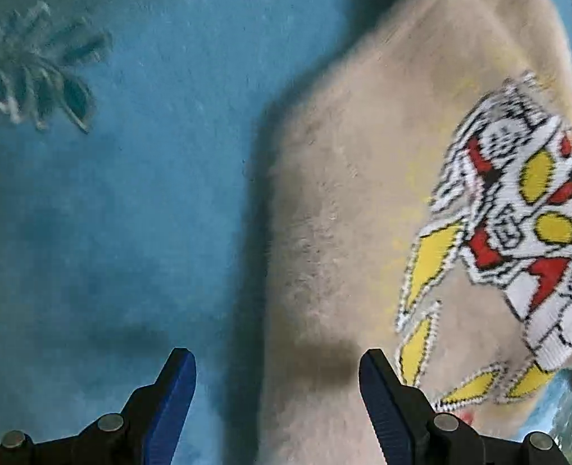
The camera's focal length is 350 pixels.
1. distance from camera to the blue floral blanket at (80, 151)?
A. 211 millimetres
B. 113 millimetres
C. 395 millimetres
B. 113 millimetres
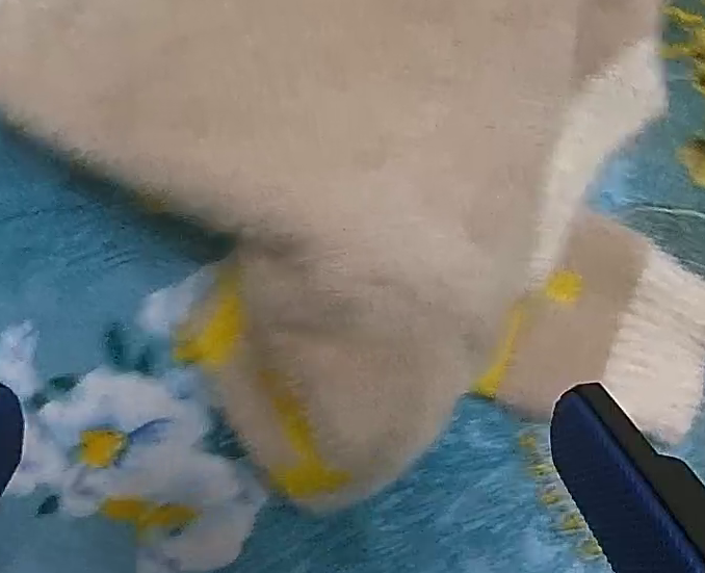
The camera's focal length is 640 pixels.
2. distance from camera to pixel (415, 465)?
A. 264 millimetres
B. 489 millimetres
A. 264 millimetres
